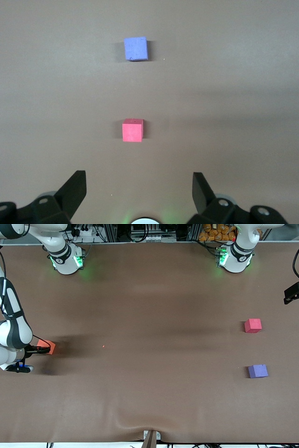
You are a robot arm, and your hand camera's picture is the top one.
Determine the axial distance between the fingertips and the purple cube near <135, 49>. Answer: 14.3 in
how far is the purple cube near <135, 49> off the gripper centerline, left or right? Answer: left 1.3 in
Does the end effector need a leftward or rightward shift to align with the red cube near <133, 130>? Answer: left
